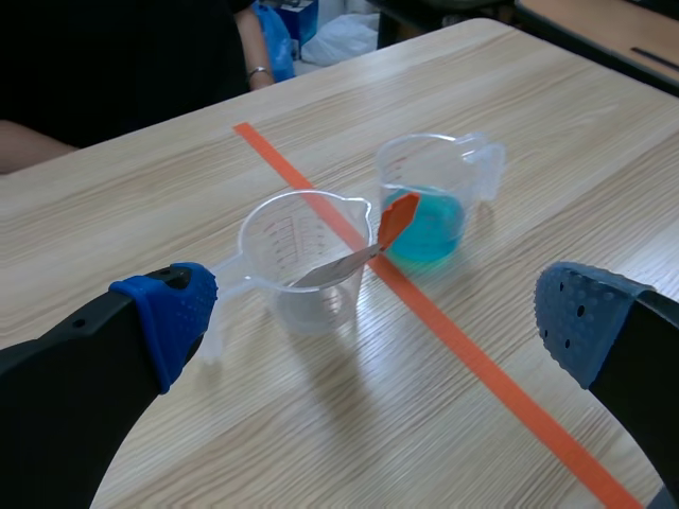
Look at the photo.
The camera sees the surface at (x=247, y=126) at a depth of 53 cm.
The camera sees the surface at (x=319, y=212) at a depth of 34 cm.
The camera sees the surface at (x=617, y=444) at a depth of 29 cm.
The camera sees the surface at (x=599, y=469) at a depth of 28 cm.
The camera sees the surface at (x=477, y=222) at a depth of 43 cm.
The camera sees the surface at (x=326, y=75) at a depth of 62 cm.
